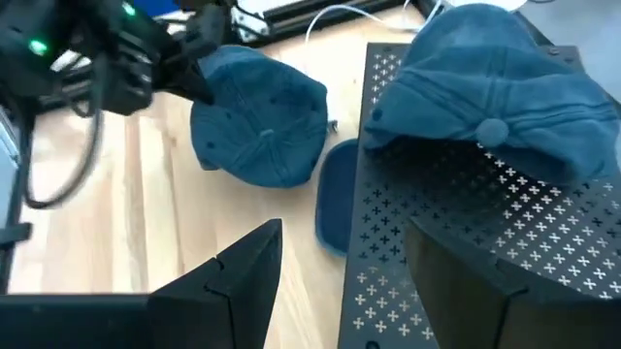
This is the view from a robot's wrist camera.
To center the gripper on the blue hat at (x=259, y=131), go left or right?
Easy: left.
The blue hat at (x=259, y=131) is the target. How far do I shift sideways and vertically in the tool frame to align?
It's 75 millimetres left and 26 millimetres down.
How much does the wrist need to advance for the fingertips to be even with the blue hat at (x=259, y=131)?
278 millimetres forward.
